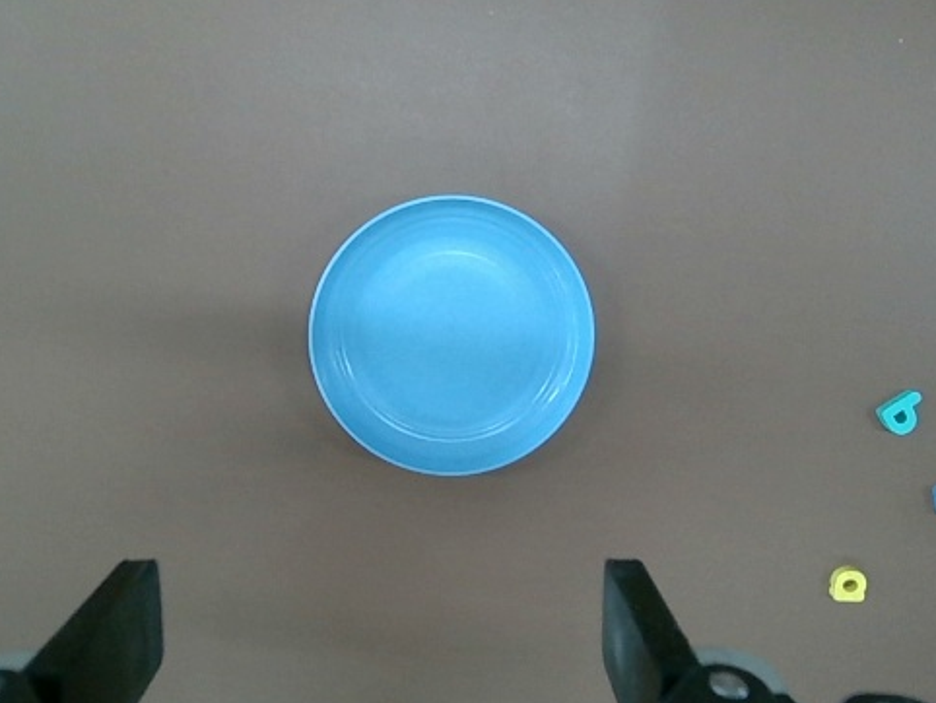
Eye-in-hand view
Q: Is the closest approach of the TCP's axis to the blue plate near column 451, row 333 within 40 millimeters?
A: Yes
Q: What's the remaining forward stroke to the blue plate near column 451, row 333?
A: That'd be 376 millimeters.
